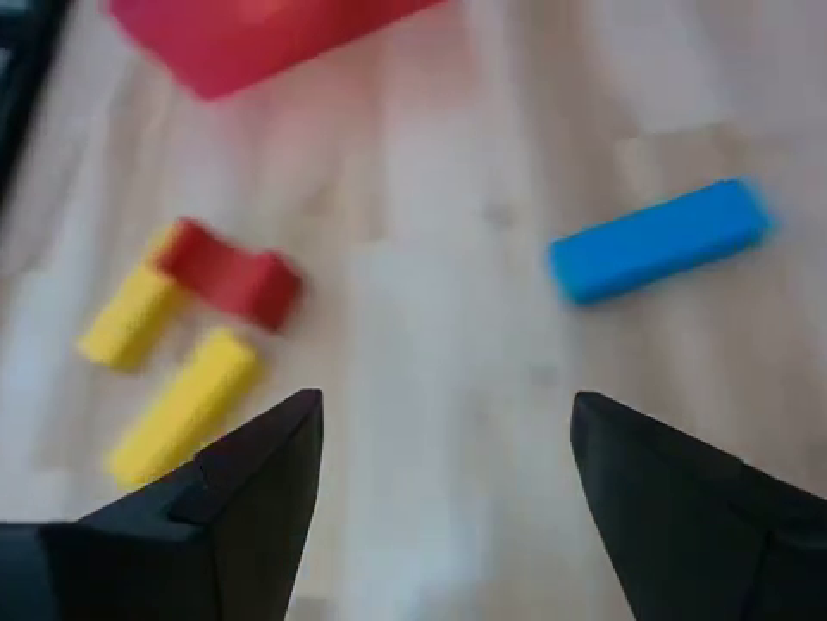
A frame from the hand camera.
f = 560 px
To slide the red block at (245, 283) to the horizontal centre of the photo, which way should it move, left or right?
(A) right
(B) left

(A)

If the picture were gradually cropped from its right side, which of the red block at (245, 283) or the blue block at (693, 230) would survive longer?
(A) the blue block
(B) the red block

(B)

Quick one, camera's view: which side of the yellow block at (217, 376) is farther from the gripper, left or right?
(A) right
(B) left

(B)

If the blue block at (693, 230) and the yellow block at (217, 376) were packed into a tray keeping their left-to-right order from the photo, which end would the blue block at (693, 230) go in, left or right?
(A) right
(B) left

(A)

